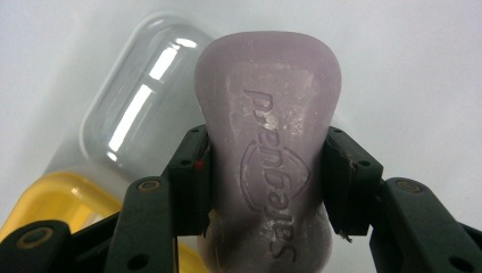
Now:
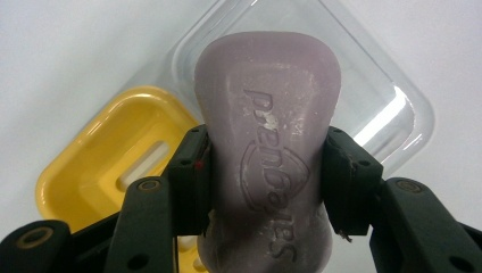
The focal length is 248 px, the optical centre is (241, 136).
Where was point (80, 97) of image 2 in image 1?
[11, 183]
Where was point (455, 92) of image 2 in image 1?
[373, 102]
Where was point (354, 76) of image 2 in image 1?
hidden
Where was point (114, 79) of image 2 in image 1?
[40, 159]
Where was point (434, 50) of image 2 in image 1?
[343, 65]
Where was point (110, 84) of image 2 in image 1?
[38, 165]
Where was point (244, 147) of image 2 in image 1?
moved
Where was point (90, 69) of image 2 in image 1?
[15, 155]
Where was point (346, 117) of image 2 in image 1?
hidden
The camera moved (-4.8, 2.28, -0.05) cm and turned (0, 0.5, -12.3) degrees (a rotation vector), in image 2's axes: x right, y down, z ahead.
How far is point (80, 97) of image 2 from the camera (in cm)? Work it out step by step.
Same point in image 1: (11, 183)
Lens distortion: small
With the camera's turn undone = (11, 183) rotated by (0, -0.5, 12.3) degrees = (2, 133)
Disparity in x = 2 − 80 = -78 px
Pixels from centre = 2 − 241 = -239 px
Depth = (focal length × move right − pixels from centre × move ahead) / disparity = (248 × (-4.8) − (-239) × (-0.05)) / (-78) = (-1190.4 − 11.95) / (-78) = -1202.35 / (-78) = 15.4 cm
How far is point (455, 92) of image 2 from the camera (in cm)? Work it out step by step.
Same point in image 1: (373, 102)
Lens distortion: small
With the camera's turn undone = (373, 102) rotated by (0, -0.5, 12.3) degrees = (374, 131)
Disparity in x = 374 − 455 = -81 px
Pixels from centre = 374 − 241 = 133 px
Depth = (focal length × move right − pixels from centre × move ahead) / disparity = (248 × (-4.8) − 133 × (-0.05)) / (-81) = (-1190.4 − (-6.65)) / (-81) = -1183.75 / (-81) = 14.6 cm
